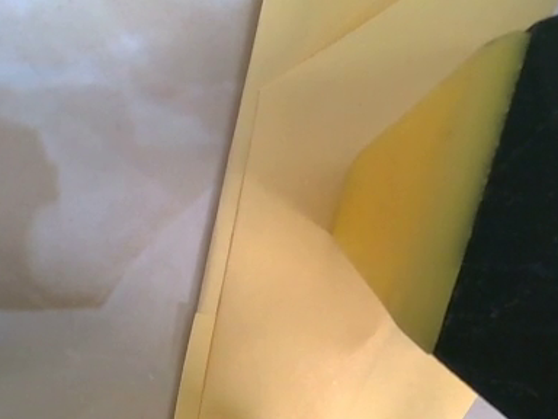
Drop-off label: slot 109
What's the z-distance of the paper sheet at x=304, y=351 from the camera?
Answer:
The camera is 4.0 inches from the paper sheet at x=304, y=351.
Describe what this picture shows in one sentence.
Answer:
A yellowish paper item resembling an envelope lies on a pale, shiny surface, with a yellow and black angular piece above it at the right.
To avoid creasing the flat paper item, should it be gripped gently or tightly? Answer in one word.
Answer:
Gently
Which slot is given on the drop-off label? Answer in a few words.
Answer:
Slot 109
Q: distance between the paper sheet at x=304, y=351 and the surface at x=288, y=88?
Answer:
They're about 1.8 inches apart.
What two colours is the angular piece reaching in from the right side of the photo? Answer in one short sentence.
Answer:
It is yellow and black.
